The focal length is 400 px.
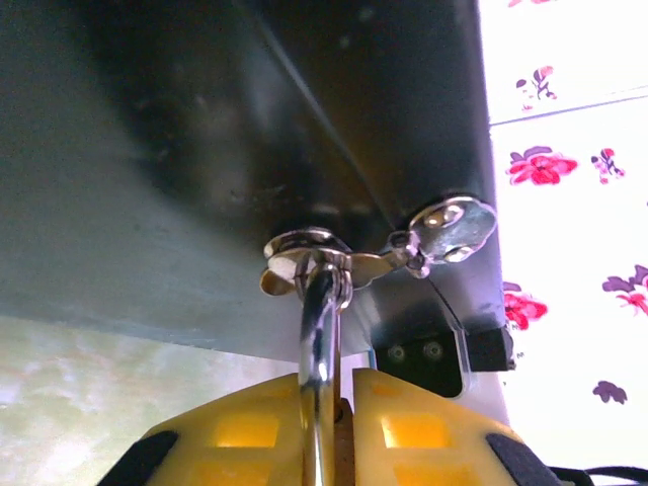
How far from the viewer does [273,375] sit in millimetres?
221

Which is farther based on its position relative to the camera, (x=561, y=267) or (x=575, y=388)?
(x=561, y=267)

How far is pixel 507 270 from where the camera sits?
71.0 centimetres

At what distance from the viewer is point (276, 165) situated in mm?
60

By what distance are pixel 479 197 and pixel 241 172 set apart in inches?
1.60

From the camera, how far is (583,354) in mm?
625

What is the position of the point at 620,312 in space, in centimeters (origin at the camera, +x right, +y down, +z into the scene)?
(46.9, 11.0, 62.4)

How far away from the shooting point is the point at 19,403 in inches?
4.14

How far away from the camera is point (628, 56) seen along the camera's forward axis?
635 mm

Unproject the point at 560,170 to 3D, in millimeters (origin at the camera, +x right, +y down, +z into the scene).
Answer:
(438, -133, 731)

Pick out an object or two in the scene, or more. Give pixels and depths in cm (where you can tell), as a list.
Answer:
- small metal ring (304, 251)
- dark box (203, 122): 5.2 cm
- shackle (319, 334): 6.7 cm

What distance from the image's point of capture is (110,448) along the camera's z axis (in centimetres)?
12.8

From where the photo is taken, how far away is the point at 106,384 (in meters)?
0.13

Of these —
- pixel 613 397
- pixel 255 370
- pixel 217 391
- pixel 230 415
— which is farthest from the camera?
pixel 613 397

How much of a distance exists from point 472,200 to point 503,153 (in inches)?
31.80

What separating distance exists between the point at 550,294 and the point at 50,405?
72.7 cm

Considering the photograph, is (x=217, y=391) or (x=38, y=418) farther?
(x=217, y=391)
